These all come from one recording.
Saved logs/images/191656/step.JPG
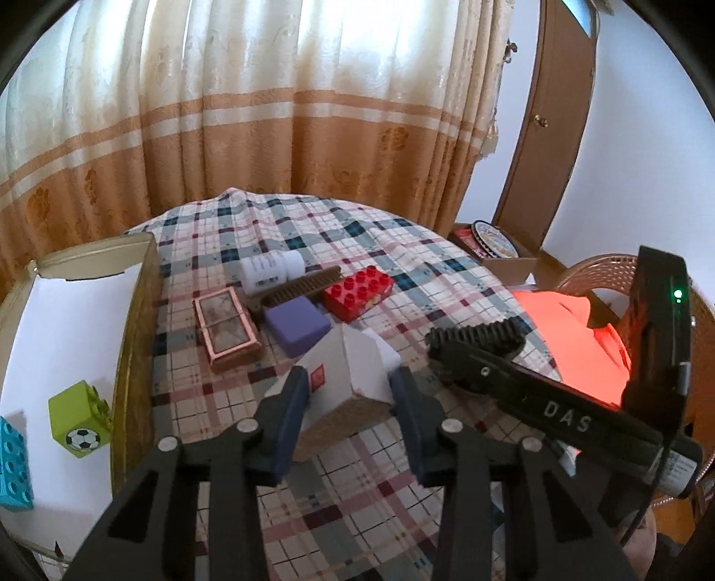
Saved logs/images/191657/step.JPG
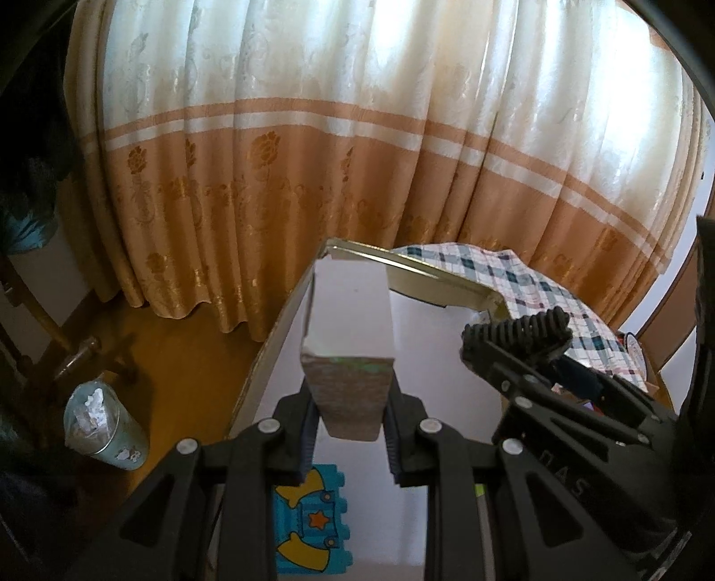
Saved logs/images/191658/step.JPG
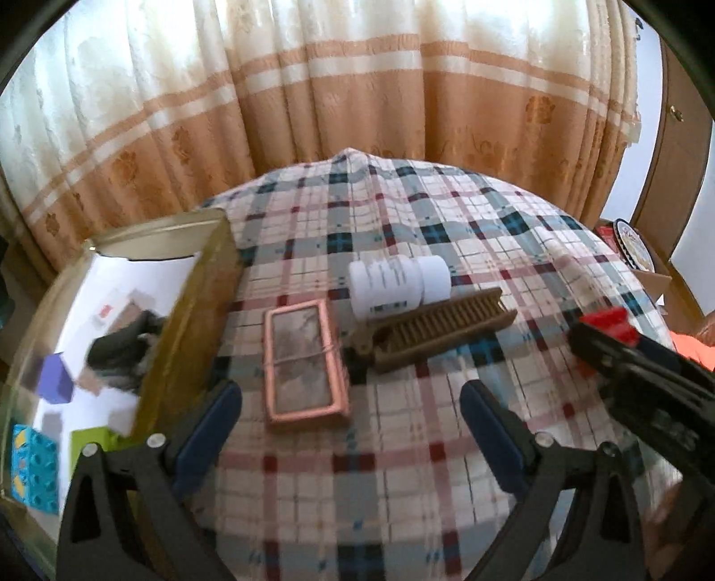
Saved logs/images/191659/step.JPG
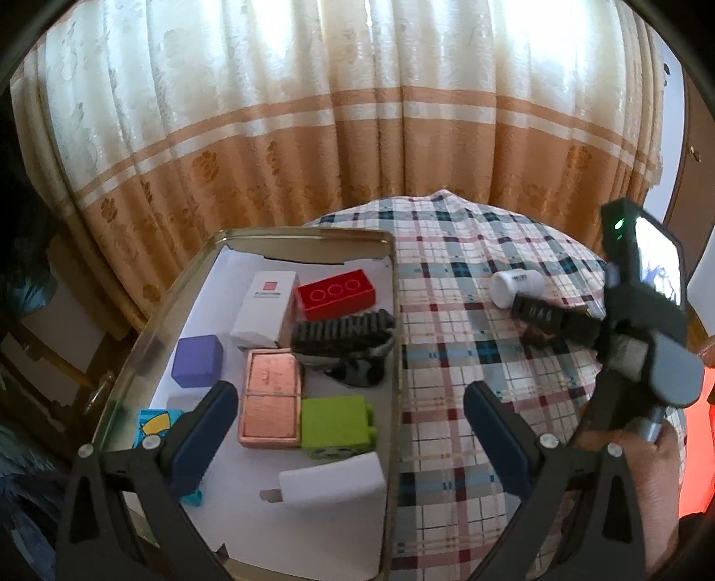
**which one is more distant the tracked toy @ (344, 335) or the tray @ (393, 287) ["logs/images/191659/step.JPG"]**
tray

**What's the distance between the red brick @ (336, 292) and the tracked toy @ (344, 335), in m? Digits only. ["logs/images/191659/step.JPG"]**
0.068

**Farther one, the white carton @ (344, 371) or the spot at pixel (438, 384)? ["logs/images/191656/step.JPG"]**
spot at pixel (438, 384)

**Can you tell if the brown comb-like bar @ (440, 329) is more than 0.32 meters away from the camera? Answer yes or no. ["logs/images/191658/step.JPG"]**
no

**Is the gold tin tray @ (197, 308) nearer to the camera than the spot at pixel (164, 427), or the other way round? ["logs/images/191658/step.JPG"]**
spot at pixel (164, 427)

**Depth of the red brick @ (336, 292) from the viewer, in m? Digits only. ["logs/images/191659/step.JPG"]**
0.235

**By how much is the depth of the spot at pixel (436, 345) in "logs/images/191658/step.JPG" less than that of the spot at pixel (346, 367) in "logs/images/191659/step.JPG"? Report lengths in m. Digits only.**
0.049

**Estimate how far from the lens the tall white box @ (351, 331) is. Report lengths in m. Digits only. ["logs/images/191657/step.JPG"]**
0.075

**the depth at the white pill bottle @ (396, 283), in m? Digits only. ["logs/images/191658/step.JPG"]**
0.142

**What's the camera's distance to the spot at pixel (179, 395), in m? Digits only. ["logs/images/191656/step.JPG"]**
0.159

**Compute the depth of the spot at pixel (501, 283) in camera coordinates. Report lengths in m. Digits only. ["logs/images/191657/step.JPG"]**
0.348

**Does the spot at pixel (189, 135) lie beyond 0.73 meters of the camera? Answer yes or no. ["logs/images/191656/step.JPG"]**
no

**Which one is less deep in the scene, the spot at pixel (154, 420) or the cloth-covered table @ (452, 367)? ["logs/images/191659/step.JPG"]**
spot at pixel (154, 420)

